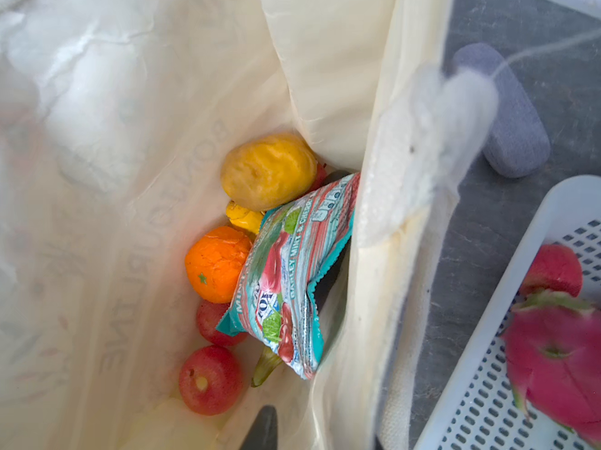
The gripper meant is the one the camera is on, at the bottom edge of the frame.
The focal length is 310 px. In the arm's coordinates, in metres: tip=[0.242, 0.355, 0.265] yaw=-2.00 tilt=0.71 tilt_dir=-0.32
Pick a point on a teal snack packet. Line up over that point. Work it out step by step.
Teal snack packet: at (306, 229)
Going straight down, the gripper lands at: (329, 354)
Offset right in the picture ≈ -0.008 m
Offset up in the picture ≈ 0.084 m
Picture right, in the arm's axes = (cos(yaw), sin(yaw)) = (cos(-2.00), sin(-2.00)) = (-0.416, -0.909)
Picture up, in the arm's axes = (-sin(yaw), cos(yaw)) = (0.909, -0.416)
Move = offset right × picture right + offset up × picture up = -0.008 × (-0.416, -0.909) + 0.084 × (0.909, -0.416) = (0.080, -0.028) m
New position = tip + move = (0.242, 0.355) + (0.080, -0.028) = (0.322, 0.327) m
Distance to move = √(0.080² + (-0.028)²) = 0.085 m
Lined up before the move (within 0.02 m)? 0.085 ≥ 0.02, so no
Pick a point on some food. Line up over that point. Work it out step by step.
Food: at (215, 257)
Going straight down, the gripper lands at: (329, 354)
Offset right in the picture ≈ -0.096 m
Offset up in the picture ≈ 0.085 m
Picture right, in the arm's axes = (cos(yaw), sin(yaw)) = (cos(-2.00), sin(-2.00)) = (-0.416, -0.909)
Picture up, in the arm's axes = (-sin(yaw), cos(yaw)) = (0.909, -0.416)
Move = offset right × picture right + offset up × picture up = -0.096 × (-0.416, -0.909) + 0.085 × (0.909, -0.416) = (0.117, 0.052) m
New position = tip + move = (0.242, 0.355) + (0.117, 0.052) = (0.359, 0.407) m
Distance to move = √(0.117² + 0.052²) = 0.128 m
Lined up before the move (within 0.02 m)? 0.128 ≥ 0.02, so no
